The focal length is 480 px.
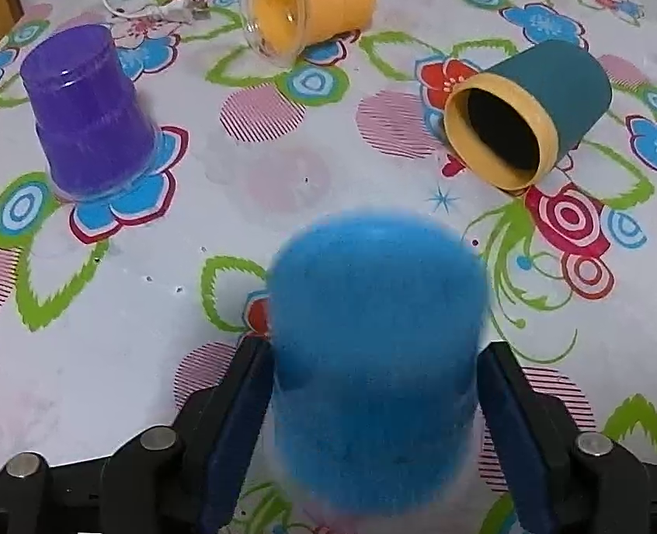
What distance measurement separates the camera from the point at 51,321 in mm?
209

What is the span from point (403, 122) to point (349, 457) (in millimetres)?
221

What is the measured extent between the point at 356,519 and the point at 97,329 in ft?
0.466

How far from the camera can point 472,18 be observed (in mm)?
362

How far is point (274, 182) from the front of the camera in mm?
255

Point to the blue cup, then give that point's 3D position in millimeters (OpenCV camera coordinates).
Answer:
[377, 366], at (10, 21, 97)

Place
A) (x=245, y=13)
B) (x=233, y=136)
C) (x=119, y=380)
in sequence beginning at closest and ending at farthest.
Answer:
1. (x=119, y=380)
2. (x=233, y=136)
3. (x=245, y=13)

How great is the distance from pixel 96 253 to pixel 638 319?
0.283 meters

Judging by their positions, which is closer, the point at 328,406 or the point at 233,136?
the point at 328,406

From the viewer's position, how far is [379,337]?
97mm

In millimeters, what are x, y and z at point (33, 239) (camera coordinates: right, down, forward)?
(-169, -12, 235)

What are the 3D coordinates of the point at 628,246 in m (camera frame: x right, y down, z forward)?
(0.168, -0.009, 0.231)

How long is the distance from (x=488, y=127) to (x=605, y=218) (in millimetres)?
89

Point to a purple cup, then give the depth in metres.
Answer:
[88,117], 0.212 metres

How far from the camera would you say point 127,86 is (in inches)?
8.98

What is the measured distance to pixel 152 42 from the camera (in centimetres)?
33.9

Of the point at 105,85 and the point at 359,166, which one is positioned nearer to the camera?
the point at 105,85

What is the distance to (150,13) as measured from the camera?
14.27 inches

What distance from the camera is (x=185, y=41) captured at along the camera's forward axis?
0.338 metres
